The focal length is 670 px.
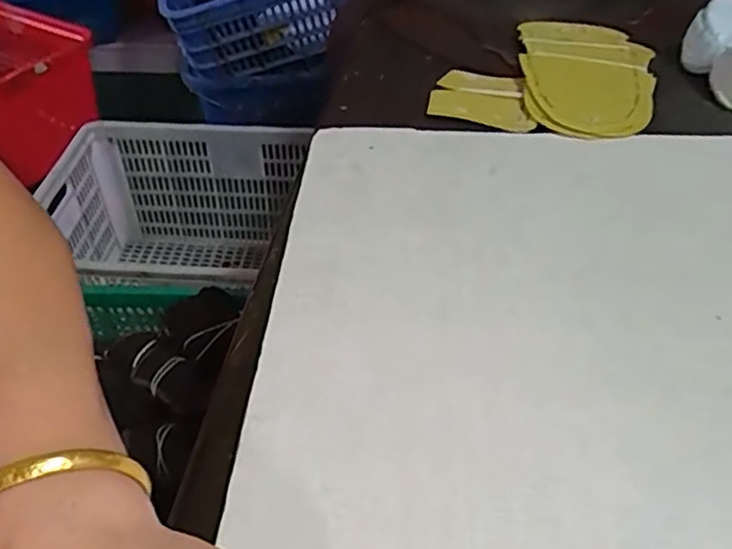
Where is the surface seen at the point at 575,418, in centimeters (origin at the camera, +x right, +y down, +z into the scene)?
(9.7, 6.7, 31.6)

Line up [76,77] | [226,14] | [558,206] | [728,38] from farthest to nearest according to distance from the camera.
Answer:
1. [76,77]
2. [226,14]
3. [728,38]
4. [558,206]

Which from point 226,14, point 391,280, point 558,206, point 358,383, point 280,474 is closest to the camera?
point 280,474

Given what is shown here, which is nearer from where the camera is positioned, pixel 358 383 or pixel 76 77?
pixel 358 383

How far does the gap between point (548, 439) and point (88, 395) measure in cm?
19.8

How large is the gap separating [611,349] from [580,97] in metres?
0.34

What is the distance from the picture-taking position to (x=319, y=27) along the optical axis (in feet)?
4.86

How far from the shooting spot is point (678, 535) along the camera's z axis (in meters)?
0.27

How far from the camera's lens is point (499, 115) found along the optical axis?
516 millimetres

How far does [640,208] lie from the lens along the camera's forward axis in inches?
16.87

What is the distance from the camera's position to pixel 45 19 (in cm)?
174.7

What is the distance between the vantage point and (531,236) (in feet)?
1.32

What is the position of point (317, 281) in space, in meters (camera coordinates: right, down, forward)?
(-0.027, 0.004, 0.380)

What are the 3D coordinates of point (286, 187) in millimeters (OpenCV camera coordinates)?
(-168, -185, 1426)

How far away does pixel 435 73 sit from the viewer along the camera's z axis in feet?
1.87

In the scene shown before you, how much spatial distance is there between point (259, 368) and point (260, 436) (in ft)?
0.13

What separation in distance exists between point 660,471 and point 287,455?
0.16m

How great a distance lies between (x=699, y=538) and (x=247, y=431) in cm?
19.3

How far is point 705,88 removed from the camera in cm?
55.3

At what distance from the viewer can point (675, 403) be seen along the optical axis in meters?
0.32

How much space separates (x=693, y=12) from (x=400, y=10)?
10.15 inches

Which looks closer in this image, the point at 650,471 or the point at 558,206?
the point at 650,471

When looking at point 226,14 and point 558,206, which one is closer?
point 558,206
